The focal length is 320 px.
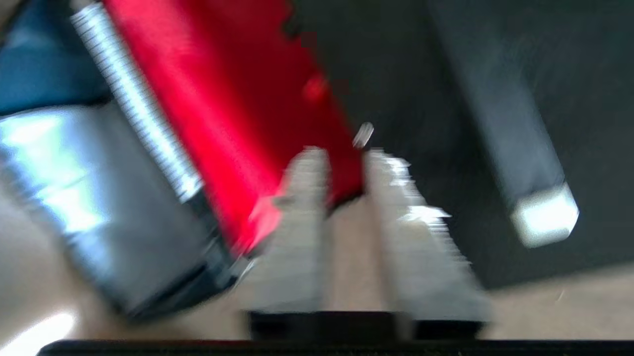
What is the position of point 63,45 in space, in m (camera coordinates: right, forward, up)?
(-0.268, 0.334, 0.141)

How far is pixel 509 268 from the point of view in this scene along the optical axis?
0.655 ft

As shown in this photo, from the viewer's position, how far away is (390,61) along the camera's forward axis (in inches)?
7.29

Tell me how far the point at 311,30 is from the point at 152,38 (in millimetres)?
151

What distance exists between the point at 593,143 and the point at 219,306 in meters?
0.518

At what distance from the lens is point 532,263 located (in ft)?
0.635

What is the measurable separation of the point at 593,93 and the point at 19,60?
0.467 meters

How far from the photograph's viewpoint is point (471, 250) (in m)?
0.205

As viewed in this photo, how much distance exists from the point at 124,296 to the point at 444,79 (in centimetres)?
37.6

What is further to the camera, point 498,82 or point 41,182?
point 41,182

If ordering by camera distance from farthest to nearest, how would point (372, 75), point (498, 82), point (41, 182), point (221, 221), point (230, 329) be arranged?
point (230, 329) > point (41, 182) > point (221, 221) > point (372, 75) > point (498, 82)

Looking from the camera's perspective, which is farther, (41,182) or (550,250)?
(41,182)

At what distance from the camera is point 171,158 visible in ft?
0.844

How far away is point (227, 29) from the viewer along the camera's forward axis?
0.960 feet

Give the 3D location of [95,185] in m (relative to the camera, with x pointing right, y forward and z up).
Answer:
(-0.273, 0.390, -0.008)

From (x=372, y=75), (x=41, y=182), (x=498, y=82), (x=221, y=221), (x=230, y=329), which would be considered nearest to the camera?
(x=498, y=82)

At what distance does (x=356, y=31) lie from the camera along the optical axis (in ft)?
0.610

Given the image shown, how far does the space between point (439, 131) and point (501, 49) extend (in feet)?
0.175

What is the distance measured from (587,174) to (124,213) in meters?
0.451

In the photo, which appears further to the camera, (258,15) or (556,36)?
(258,15)

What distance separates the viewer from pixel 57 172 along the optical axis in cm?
36.5

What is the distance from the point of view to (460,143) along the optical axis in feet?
0.607

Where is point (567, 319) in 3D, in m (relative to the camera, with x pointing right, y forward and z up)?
(0.258, 0.325, -0.145)
